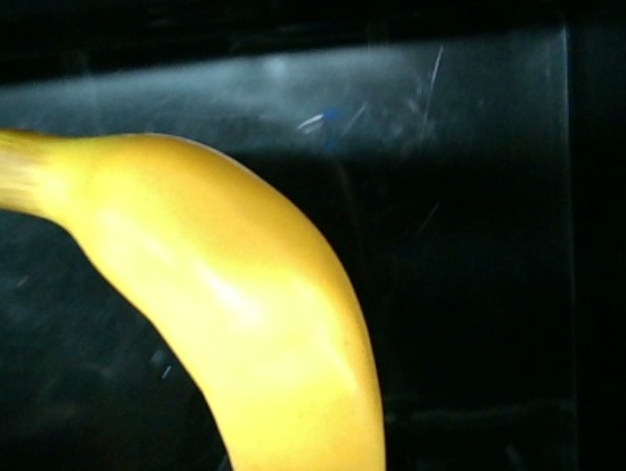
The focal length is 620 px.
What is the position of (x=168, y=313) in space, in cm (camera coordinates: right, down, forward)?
(-2.7, 1.5, 11.9)

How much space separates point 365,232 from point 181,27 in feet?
0.289

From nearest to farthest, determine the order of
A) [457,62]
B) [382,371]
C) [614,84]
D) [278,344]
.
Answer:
[278,344]
[614,84]
[457,62]
[382,371]

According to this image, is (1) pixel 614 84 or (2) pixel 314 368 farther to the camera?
(1) pixel 614 84

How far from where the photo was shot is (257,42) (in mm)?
197

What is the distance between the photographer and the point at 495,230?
0.681ft

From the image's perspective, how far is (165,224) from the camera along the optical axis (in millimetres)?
118

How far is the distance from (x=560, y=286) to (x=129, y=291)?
0.151 m

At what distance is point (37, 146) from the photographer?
0.439 ft

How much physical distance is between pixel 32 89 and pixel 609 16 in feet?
0.589

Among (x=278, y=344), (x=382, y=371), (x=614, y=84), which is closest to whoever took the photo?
(x=278, y=344)

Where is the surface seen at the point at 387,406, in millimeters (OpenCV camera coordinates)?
(28, 63, 225)

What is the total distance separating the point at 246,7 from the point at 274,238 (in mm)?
89

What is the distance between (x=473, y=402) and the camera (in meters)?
0.223

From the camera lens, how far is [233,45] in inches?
7.78

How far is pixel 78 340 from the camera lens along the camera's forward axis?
226 mm

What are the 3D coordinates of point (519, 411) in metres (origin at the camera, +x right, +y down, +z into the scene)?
(0.077, 0.066, 0.223)

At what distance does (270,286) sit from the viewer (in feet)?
0.375

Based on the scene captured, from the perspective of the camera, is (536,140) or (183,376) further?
(183,376)

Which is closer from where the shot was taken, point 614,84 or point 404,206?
point 614,84

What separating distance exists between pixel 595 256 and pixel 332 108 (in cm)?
9.8

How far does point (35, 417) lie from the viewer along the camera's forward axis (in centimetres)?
23.4

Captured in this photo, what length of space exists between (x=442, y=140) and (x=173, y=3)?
0.304ft
